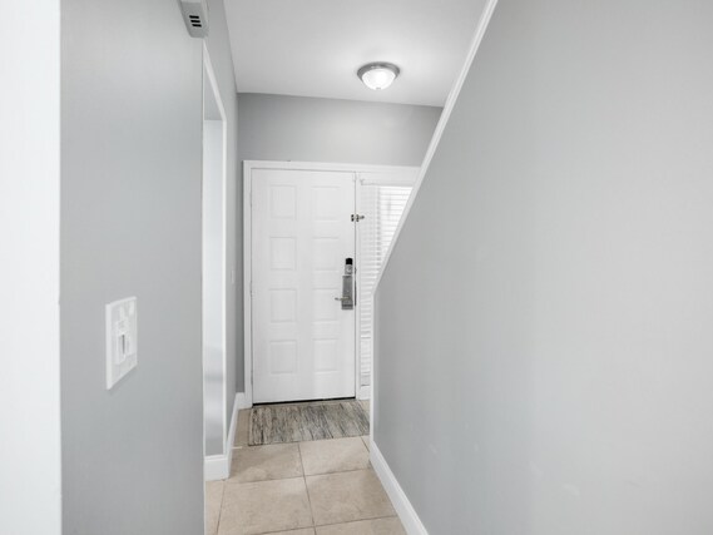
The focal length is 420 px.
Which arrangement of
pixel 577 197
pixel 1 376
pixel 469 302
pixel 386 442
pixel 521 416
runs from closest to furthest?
pixel 1 376
pixel 577 197
pixel 521 416
pixel 469 302
pixel 386 442

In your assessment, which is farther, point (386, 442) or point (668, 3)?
point (386, 442)

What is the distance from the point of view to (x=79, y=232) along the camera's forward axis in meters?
0.53

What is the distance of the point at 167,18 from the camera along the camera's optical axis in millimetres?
1036

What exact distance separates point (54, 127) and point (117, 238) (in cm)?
25

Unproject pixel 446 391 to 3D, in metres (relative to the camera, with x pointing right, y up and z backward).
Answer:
(0.32, -0.44, -1.51)

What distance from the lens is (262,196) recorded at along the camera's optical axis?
3443 mm

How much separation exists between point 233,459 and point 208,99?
205cm

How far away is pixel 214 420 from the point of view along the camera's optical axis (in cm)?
231

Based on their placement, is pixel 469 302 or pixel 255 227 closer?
pixel 469 302

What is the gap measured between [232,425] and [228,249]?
1.15m

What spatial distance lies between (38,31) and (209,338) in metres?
2.06

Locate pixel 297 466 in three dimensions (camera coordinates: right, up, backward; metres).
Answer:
(-0.35, -1.17, -2.45)

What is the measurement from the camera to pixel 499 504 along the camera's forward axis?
1.17 m

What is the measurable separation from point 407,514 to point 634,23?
6.16 feet

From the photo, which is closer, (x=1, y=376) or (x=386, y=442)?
(x=1, y=376)

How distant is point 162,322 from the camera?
3.25ft

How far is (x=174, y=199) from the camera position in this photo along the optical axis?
1.11 metres

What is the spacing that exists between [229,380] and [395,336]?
4.30ft

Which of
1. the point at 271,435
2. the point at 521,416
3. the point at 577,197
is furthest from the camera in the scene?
the point at 271,435

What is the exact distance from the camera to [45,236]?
0.46 meters

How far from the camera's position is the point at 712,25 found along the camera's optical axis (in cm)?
61

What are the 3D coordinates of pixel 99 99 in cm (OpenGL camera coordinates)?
(-38, 25, -60)
